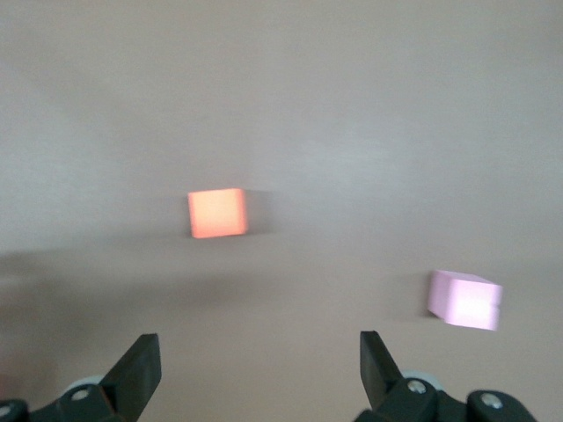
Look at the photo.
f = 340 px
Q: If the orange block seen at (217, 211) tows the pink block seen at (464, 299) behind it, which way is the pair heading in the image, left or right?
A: Left
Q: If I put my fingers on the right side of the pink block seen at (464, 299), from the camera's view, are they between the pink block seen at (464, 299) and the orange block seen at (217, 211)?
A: No
